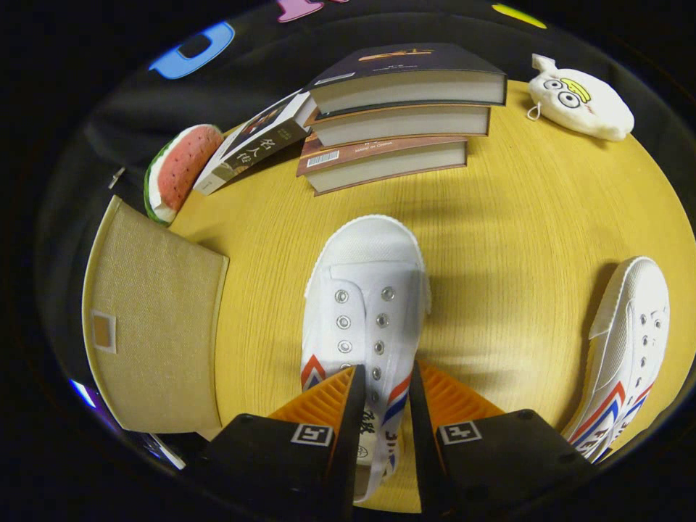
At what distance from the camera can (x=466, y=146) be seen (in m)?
0.185

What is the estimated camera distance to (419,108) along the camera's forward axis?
158 millimetres

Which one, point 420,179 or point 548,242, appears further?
point 420,179

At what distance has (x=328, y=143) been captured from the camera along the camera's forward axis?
0.732 feet

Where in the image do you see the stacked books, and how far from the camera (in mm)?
[396,117], 173 mm

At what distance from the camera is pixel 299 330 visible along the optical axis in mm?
213

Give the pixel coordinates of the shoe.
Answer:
(624, 341)

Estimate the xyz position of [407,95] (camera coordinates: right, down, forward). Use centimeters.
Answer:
(4.0, -15.9, 14.7)

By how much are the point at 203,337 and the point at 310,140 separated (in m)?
0.294

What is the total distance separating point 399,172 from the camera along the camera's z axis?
0.756 feet

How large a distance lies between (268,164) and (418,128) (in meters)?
0.253

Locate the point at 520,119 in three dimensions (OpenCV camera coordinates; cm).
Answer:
(22.7, -23.8, 20.8)

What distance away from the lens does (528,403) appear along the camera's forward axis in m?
0.110

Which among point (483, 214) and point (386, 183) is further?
point (386, 183)

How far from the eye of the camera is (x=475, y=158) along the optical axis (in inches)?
8.27

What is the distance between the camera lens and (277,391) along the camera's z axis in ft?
0.656

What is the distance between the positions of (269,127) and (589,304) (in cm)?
41.1

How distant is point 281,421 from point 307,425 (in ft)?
0.038
